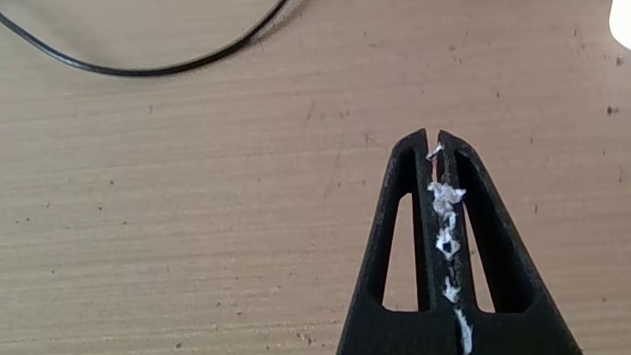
How far off is the point at [233, 166] from whoever took this picture?
(A) 13.2 inches (B) 8.8 inches (C) 5.8 inches
A
How far off is the point at [365, 174] from the point at [75, 12]?
(A) 24.3 inches (B) 12.9 inches
B
Give me the depth of the point at [75, 12].
(A) 19.3 inches (B) 40.0 inches (C) 171.7 inches (D) 82.9 inches
A
Which is closer to the camera if you compare the point at [408, 62] and the point at [612, 289]?
(A) the point at [612, 289] (B) the point at [408, 62]
A
What is the depth value of the point at [287, 98]?
(A) 27.6 inches (B) 14.5 inches
B
I want to know how far the point at [14, 163] is from the camera.
(A) 31.0 inches (B) 14.9 inches
B
The point at [612, 289] is how far from the point at [233, 166]?
(A) 32.4 inches (B) 16.7 inches (C) 8.6 inches (D) 62.9 inches
C
